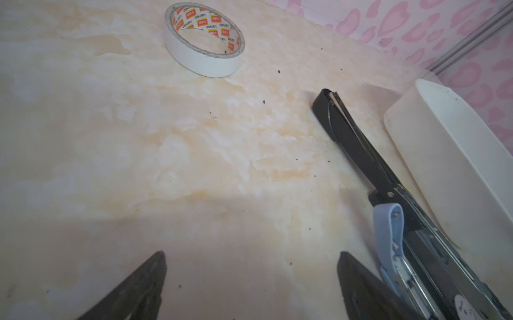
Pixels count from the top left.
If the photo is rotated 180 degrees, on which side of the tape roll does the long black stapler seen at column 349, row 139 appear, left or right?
Left.

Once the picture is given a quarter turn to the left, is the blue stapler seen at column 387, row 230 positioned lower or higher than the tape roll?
Higher.

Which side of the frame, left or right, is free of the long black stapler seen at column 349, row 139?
Left.

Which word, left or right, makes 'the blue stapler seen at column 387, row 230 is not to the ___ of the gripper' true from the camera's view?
Left.

